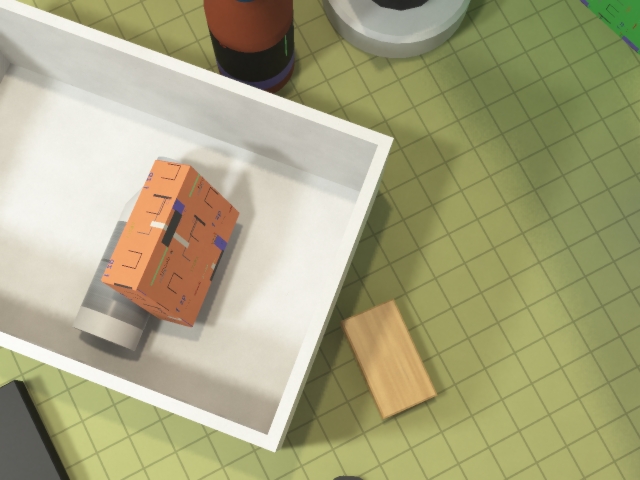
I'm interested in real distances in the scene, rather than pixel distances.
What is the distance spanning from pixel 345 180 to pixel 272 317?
0.365 feet

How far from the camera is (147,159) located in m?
0.680

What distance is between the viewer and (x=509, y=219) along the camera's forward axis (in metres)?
0.678

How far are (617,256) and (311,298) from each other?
0.225 m

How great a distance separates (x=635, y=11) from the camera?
0.669m

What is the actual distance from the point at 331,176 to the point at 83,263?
18.9cm

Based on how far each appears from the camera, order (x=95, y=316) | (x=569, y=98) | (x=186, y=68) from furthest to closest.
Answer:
(x=569, y=98) → (x=95, y=316) → (x=186, y=68)

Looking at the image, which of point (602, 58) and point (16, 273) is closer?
point (16, 273)

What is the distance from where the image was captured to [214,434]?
643mm

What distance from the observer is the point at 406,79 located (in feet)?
2.294

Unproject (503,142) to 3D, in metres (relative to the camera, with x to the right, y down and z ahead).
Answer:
(0.137, -0.073, 0.690)

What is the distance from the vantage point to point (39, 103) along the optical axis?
688 mm

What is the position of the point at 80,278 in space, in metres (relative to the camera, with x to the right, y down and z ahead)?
(-0.172, 0.028, 0.661)

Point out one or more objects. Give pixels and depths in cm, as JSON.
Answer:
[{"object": "box", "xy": [172, 243], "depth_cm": 58.6}]

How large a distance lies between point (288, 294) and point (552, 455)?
8.51 inches

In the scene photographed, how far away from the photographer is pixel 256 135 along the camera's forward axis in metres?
0.638

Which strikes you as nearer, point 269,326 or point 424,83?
point 269,326

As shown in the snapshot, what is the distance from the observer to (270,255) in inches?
26.24
